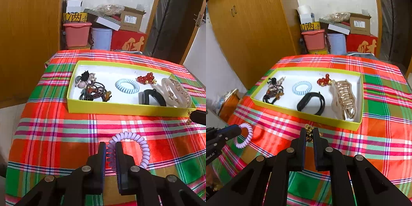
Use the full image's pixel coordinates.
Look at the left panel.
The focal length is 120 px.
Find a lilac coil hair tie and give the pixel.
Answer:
(132, 145)

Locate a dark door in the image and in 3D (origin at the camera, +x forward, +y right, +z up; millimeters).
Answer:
(173, 22), at (1349, 1078, 1332)

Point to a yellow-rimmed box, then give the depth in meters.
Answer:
(128, 111), 0.214 meters

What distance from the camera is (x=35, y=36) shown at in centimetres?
53.4

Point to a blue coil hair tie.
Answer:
(126,86)

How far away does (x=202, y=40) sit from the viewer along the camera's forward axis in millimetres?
1200

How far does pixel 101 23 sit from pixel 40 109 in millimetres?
918

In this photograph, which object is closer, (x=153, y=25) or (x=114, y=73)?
(x=114, y=73)

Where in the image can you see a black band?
[152,97]

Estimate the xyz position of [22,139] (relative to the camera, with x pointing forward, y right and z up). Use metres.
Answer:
(0.160, -0.136, -0.057)

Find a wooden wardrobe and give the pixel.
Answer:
(11,41)

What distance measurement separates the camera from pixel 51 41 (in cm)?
59.9

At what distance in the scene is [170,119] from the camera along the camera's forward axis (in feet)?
0.745

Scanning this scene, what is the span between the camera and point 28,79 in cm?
71.5

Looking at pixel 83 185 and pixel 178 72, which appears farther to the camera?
pixel 178 72

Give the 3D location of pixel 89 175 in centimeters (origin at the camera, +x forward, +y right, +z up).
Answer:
(7.1, -1.0, -4.9)

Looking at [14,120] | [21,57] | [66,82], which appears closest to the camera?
[66,82]

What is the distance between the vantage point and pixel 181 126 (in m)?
0.217

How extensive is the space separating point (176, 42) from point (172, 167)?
7.384 ft

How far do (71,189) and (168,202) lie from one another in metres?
0.058

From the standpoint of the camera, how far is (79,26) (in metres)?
0.765

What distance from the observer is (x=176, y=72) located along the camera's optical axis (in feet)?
1.356

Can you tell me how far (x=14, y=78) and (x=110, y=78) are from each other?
74.0 cm
